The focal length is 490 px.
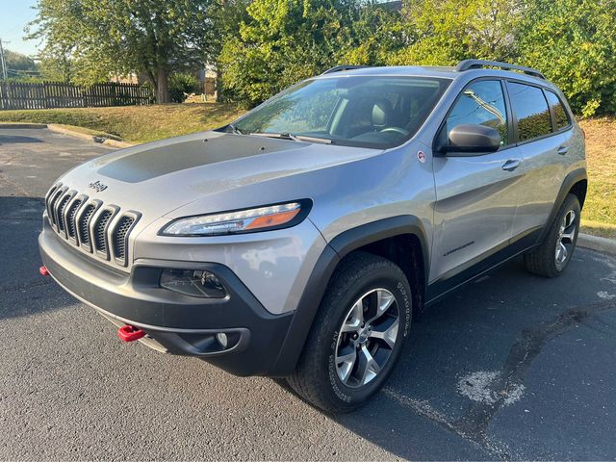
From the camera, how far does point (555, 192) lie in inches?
167

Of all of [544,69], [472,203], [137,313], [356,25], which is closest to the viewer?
[137,313]

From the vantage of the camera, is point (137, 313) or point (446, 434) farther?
point (446, 434)

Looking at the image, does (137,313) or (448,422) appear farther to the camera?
(448,422)

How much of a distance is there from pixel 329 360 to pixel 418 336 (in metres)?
1.27

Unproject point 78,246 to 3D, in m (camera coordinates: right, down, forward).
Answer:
(-1.15, 0.08, 2.47)

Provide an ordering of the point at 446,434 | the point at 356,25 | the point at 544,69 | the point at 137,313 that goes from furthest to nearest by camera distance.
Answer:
the point at 356,25 → the point at 544,69 → the point at 446,434 → the point at 137,313

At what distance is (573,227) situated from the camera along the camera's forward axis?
4.88 metres

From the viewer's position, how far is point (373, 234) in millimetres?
2436

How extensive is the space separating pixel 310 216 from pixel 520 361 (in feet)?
6.41

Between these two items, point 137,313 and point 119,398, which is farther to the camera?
point 119,398

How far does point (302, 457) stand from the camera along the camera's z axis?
2.30 m

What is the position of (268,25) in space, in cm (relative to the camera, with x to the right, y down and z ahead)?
(-136, -701, 1677)

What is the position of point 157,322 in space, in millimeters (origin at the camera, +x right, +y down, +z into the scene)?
(-635, 388, 2072)

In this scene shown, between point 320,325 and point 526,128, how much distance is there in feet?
8.64

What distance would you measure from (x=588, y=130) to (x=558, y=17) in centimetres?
245

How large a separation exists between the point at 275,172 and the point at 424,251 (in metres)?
1.02

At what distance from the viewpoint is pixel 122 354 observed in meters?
3.07

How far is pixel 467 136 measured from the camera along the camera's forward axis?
280 cm

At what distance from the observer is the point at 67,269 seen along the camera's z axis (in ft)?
8.07

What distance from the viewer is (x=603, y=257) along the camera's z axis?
5.38 meters

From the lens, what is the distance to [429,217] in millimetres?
2779

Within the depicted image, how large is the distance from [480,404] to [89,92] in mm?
25938
